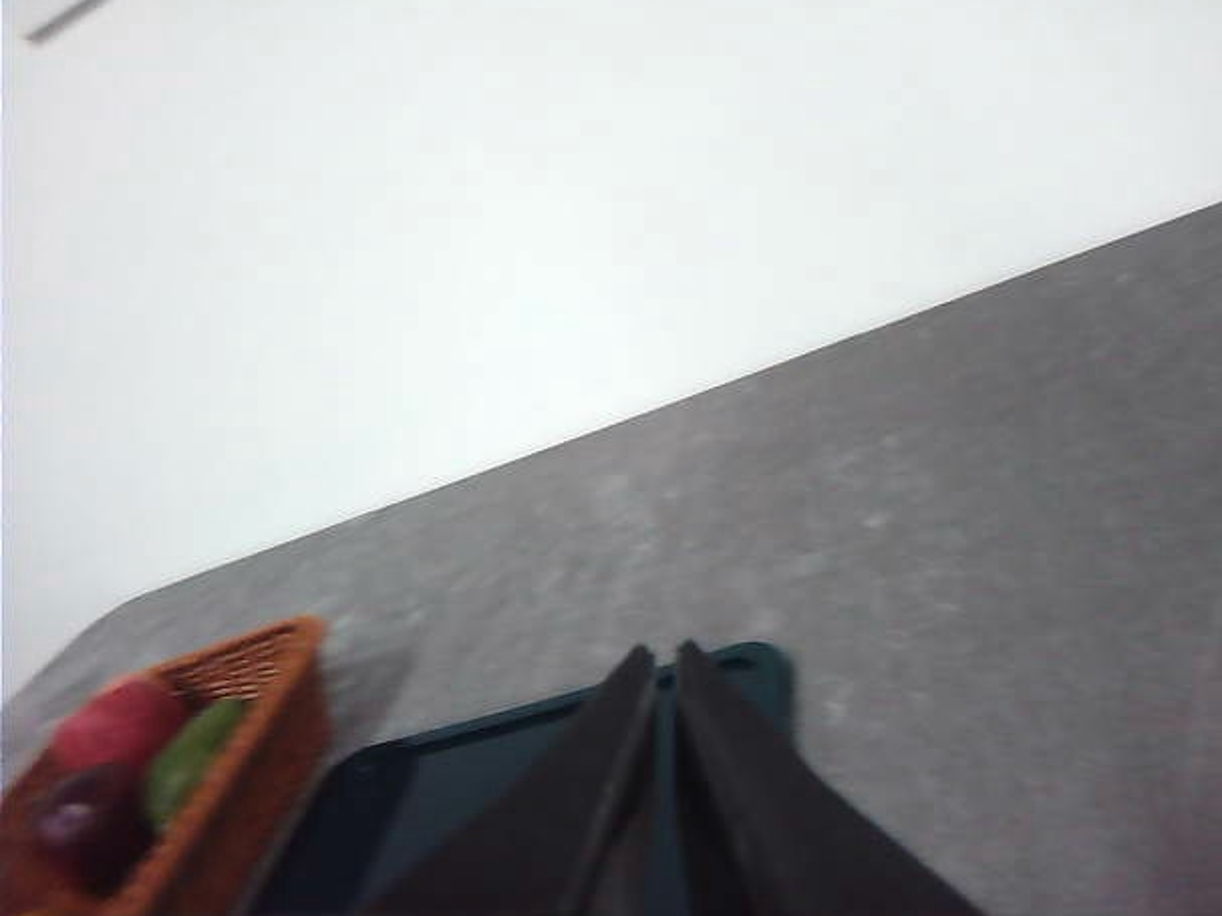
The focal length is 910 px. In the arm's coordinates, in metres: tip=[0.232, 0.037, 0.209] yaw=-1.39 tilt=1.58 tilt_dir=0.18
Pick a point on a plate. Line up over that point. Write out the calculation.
Plate: pixel (405, 802)
Spot straight below the gripper: below the picture
Error right in the picture ≈ -0.224 m
Error up in the picture ≈ 0.256 m
Picture right, in the arm's axes = (cos(yaw), sin(yaw)) = (cos(-1.39), sin(-1.39)) = (0.180, -0.984)
Picture up, in the arm's axes = (-sin(yaw), cos(yaw)) = (0.984, 0.180)
Move = error right × picture right + error up × picture up = -0.224 × (0.180, -0.984) + 0.256 × (0.984, 0.180) = (0.212, 0.266) m
Goal = tip + move = (0.232, 0.037) + (0.212, 0.266) = (0.444, 0.303) m
Length of the move = √(0.212² + 0.266²) = 0.340 m
Lined up before the move (within 0.02 m)? 0.340 ≥ 0.02, so no
